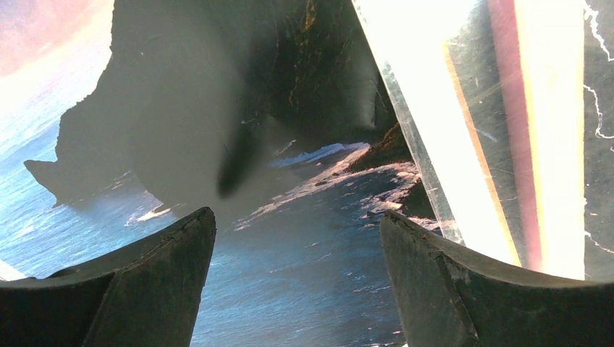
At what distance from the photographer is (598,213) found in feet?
0.47

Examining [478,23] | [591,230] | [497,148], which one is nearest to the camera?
[478,23]

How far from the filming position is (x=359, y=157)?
134 millimetres

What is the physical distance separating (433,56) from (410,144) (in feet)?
0.12

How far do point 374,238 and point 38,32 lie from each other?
0.548 ft

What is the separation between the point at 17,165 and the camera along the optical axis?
6.09 inches

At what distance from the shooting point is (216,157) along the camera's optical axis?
0.14 meters

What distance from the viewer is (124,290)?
0.07m

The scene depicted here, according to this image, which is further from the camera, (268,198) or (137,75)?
(268,198)

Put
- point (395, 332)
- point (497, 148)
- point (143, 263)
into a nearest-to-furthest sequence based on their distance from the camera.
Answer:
point (143, 263) → point (497, 148) → point (395, 332)

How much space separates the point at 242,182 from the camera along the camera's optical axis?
0.15 m

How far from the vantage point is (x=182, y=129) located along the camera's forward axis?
0.13 m

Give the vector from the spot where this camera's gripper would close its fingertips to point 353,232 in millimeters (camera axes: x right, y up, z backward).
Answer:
(29, -11, -11)

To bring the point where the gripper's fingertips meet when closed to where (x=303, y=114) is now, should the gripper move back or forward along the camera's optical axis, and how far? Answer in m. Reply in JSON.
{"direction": "back", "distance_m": 0.024}

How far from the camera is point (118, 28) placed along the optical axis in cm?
11.2

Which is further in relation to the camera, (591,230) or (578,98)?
(591,230)

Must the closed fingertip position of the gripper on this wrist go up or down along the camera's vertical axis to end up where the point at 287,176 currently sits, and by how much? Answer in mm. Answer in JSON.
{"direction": "up", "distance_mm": 18}

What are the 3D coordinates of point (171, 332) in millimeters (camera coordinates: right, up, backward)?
(-42, -50, -99)

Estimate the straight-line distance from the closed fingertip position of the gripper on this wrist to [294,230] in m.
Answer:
0.02

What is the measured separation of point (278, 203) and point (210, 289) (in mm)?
91

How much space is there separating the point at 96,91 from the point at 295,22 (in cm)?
8.7

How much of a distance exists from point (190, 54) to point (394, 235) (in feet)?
0.35

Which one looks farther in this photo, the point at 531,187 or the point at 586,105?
the point at 531,187

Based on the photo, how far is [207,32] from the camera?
11.0 centimetres

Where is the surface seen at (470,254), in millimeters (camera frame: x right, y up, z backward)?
(49, -22, -90)

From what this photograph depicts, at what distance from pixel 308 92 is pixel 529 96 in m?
0.08

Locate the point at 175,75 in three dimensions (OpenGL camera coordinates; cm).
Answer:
(-4.9, 3.9, -12.0)
